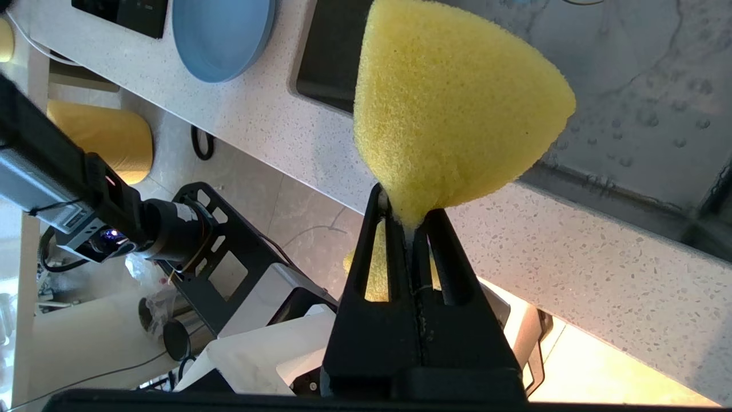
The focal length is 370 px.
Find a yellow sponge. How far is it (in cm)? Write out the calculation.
Location: (464, 107)
Opposite edges: (356, 143), (524, 42)
Size in the image = sqrt((524 - 356)**2 + (143 - 42)**2) = 196 px
Actual size ~ 4.8 cm
Depth = focal length * actual size / size in the image = 370 * 4.8 / 196 = 9.1 cm
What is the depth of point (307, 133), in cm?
46.3
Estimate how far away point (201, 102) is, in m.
0.563
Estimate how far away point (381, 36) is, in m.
0.087
